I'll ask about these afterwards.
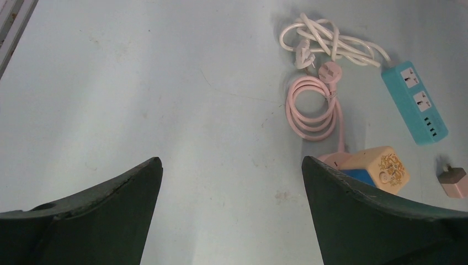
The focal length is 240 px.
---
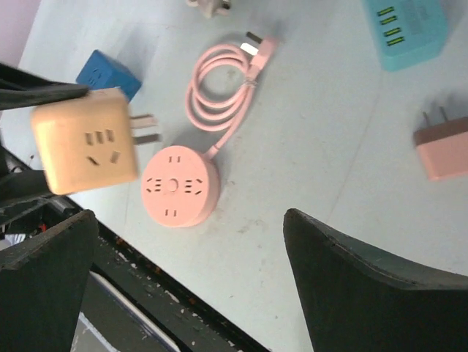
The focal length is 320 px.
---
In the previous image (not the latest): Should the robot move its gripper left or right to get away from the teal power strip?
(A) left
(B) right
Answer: (A) left
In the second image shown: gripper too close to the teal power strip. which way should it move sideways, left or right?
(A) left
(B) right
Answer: (A) left
